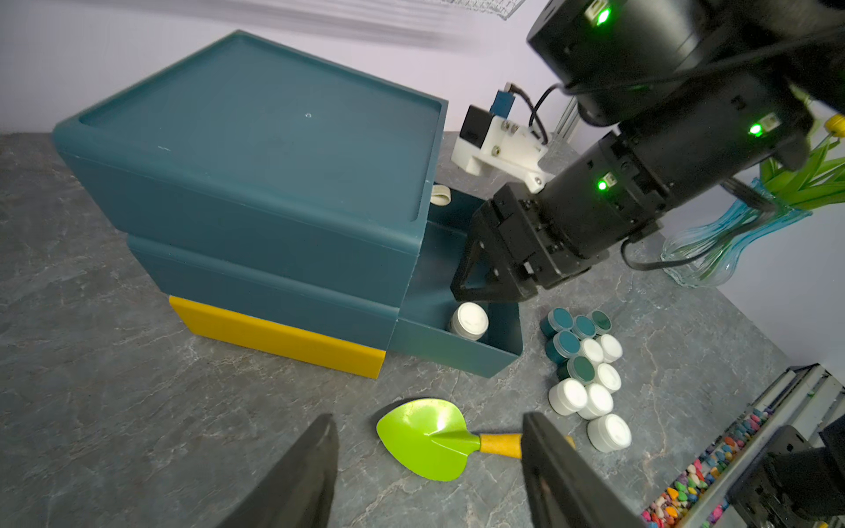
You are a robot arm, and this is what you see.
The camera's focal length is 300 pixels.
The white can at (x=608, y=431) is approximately 1.8 inches in width.
